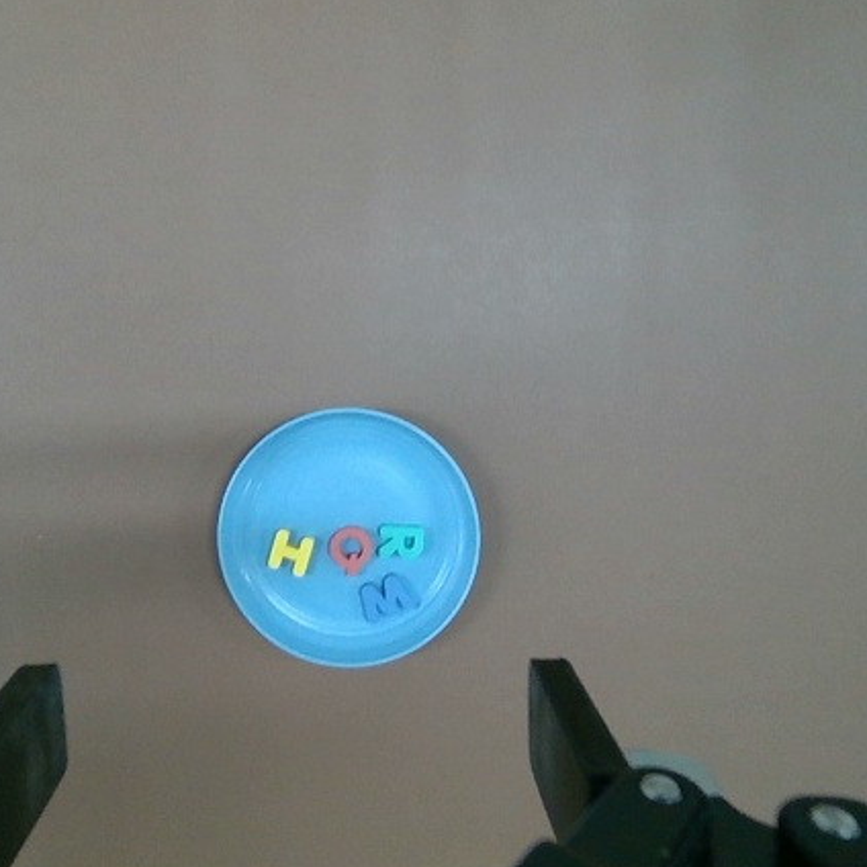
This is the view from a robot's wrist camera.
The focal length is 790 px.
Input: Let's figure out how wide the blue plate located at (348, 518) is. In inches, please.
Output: Somewhere near 7.8 inches.
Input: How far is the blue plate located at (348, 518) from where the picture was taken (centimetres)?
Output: Close to 61.2 centimetres.
